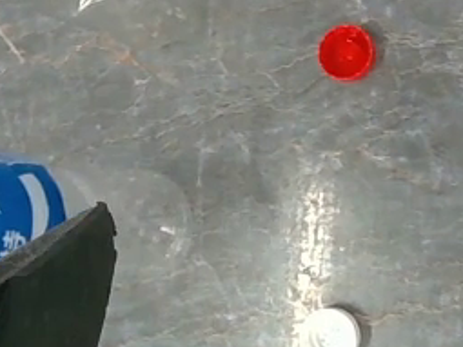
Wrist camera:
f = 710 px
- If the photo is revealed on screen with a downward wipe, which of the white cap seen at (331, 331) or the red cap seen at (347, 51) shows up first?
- The red cap.
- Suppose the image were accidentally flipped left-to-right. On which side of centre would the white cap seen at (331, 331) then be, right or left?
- Left.
